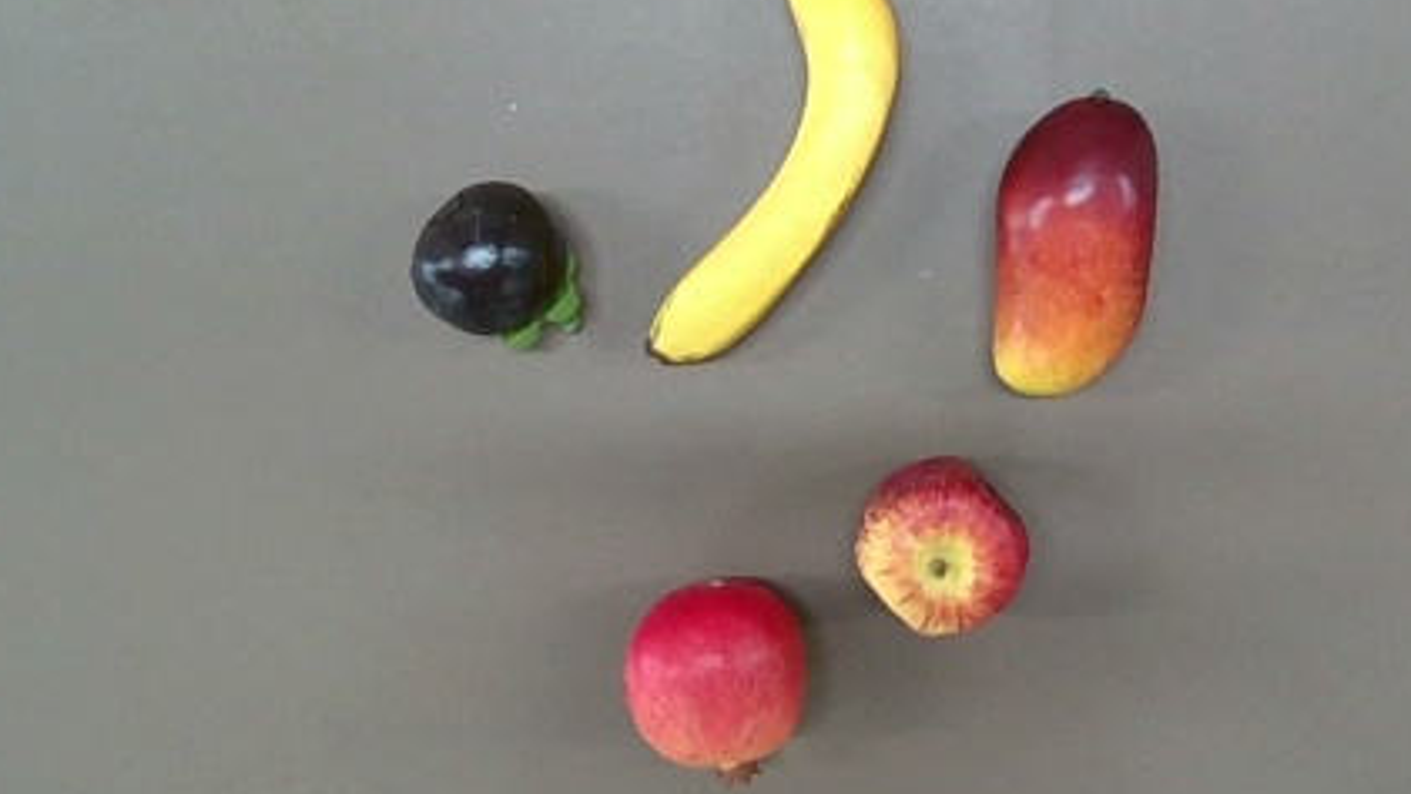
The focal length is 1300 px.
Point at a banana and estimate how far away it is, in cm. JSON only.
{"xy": [846, 122], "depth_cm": 50.8}
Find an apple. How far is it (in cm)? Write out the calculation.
Location: (946, 541)
Edges: (879, 487), (1000, 608)
Apparent size = sqrt((1000 - 879)^2 + (608 - 487)^2) = 171 px
Real size ≈ 6.8 cm
Depth = focal length * real size / apparent size = 1300 * 6.8 / 171 = 51.7 cm
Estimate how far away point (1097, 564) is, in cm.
57.5
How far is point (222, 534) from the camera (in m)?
0.58
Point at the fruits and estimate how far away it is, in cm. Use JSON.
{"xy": [718, 675], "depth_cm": 52.4}
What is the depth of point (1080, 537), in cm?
57.3
